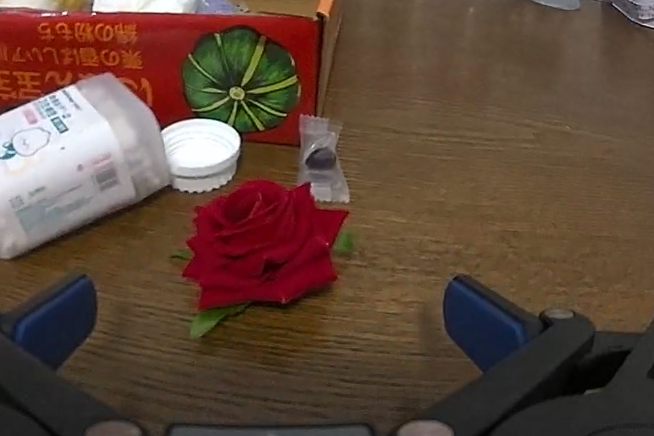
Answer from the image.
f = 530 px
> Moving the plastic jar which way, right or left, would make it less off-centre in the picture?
right
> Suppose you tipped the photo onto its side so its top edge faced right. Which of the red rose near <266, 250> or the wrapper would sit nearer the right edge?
the wrapper
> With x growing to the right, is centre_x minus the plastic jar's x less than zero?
no
